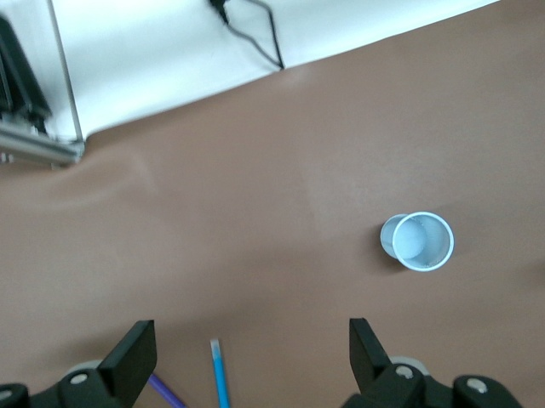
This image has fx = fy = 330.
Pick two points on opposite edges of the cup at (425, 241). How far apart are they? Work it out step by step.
Actual size ≈ 11.1 cm
Edge pixels: (381, 241), (453, 241)
Size in pixels = 453 - 381 = 72 px
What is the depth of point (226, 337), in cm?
61.4
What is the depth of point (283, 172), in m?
0.616
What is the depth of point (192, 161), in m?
0.636
